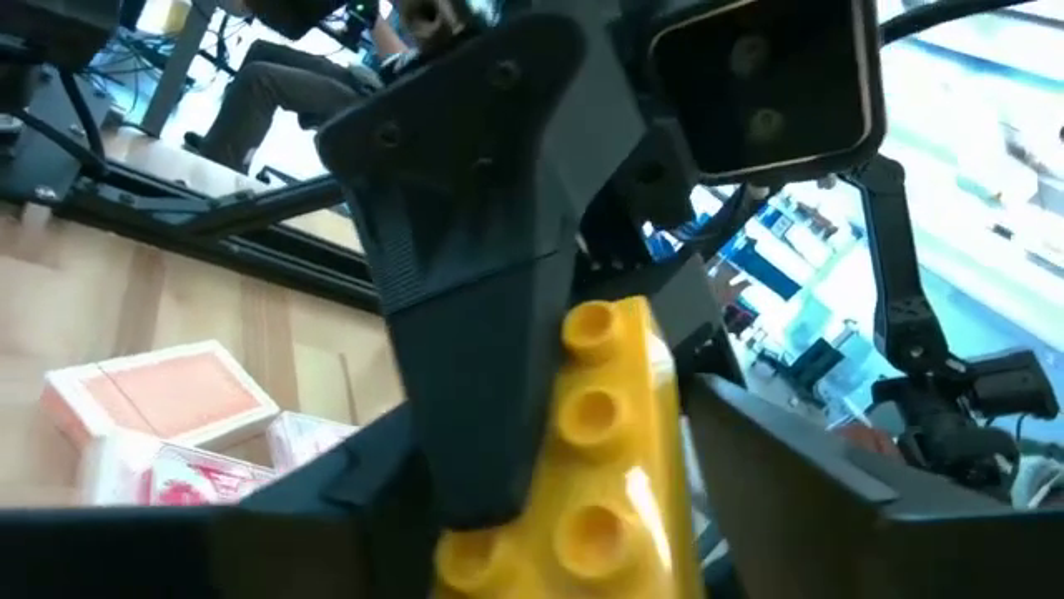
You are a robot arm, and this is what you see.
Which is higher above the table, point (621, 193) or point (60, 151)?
Point (621, 193) is higher.

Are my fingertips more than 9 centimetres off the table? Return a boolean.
True

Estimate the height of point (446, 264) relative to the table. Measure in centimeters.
It's 23.5 centimetres up.

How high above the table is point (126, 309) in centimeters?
Its height is 0.0 centimetres.

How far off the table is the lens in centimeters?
The camera is at 26.8 centimetres.

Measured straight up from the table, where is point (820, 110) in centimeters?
It's 29.8 centimetres up.

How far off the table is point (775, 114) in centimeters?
Its height is 29.2 centimetres.

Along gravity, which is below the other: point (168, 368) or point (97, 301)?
It's point (97, 301).

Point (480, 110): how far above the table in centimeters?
Its height is 25.5 centimetres.

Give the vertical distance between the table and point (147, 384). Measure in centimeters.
Its height is 2.1 centimetres.

